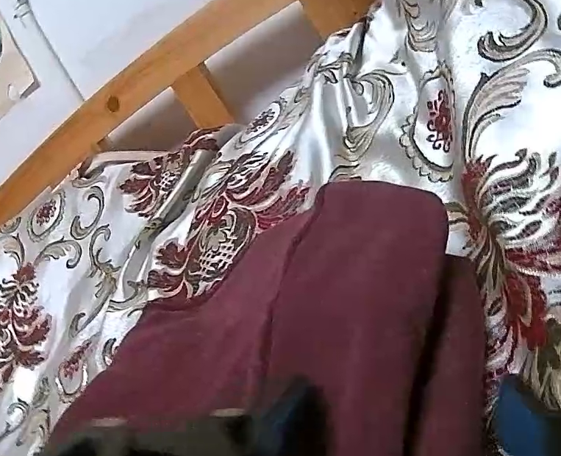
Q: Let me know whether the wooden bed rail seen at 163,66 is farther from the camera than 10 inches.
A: Yes
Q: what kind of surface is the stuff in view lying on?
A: It's a shiny white fabric with a floral scroll pattern, apparently covering a bed.
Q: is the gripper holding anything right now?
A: It doesn't look like it's holding anything; only blurry dark shapes show at the bottom edge, and I can't tell if they're touching the cloth.
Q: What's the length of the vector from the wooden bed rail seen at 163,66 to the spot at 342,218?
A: 20.1 inches
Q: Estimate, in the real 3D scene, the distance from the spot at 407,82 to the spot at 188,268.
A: 8.2 inches
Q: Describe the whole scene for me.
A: A dark maroon garment or cloth, loosely folded, lies on a shiny white cover patterned with red flowers and grey-beige scrolls. A light wooden rail runs diagonally across the upper left with a pale wall behind it. Blurry dark shapes and a blue patch show along the bottom edge.
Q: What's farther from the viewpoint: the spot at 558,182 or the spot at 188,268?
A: The spot at 188,268
